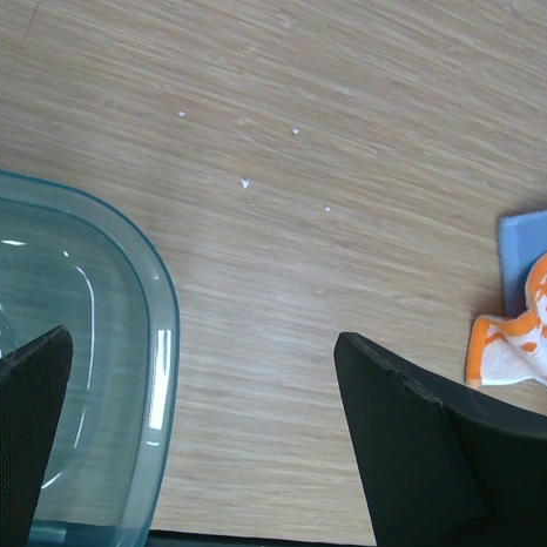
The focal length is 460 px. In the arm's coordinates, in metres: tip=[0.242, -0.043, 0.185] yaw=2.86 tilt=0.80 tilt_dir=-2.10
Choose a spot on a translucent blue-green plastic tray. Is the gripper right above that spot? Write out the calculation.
Translucent blue-green plastic tray: pixel (149, 295)
Where the gripper would land: (164, 298)
Gap right in the picture ~ -0.008 m
Gap up in the picture ~ 0.002 m
Picture right, in the arm's axes = (cos(yaw), sin(yaw)) = (cos(2.86), sin(2.86)) = (-0.961, 0.278)
Picture up, in the arm's axes = (-sin(yaw), cos(yaw)) = (-0.278, -0.961)
Move = gap right * picture right + gap up * picture up = -0.008 * (-0.961, 0.278) + 0.002 * (-0.278, -0.961) = (0.007, -0.004) m
Target = tip + move = (0.242, -0.043) + (0.007, -0.004) = (0.249, -0.047) m
Length of the move = sqrt(0.007**2 + (-0.004)**2) = 0.008 m
Lined up (within 0.02 m)? 0.008 < 0.02, so yes
